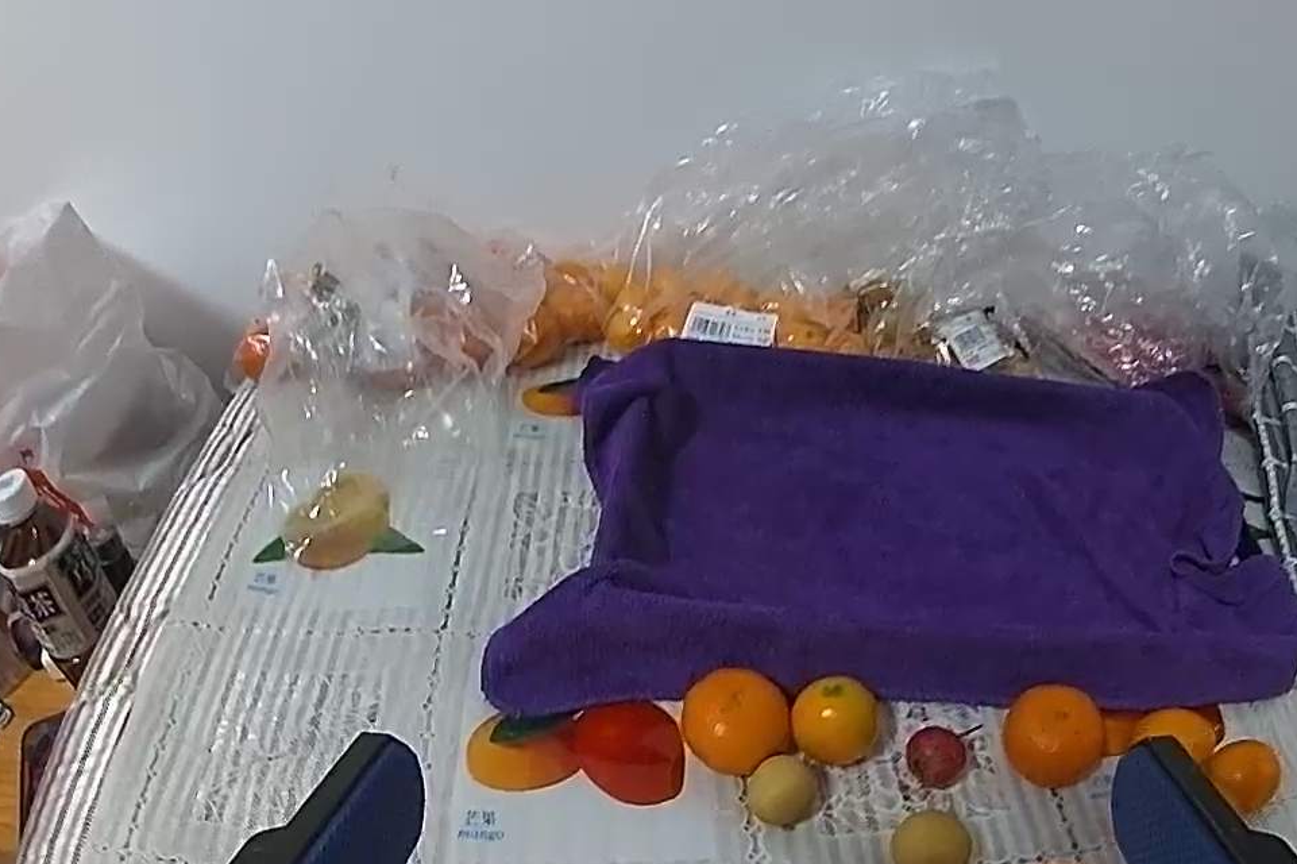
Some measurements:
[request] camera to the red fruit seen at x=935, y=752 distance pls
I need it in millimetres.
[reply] roughly 299 millimetres
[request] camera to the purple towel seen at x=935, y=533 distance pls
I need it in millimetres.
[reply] roughly 416 millimetres
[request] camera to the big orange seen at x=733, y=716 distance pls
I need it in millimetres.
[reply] roughly 293 millimetres
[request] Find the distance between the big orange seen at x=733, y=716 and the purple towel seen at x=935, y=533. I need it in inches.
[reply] roughly 6.6 inches
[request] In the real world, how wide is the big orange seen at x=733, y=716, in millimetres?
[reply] roughly 39 millimetres
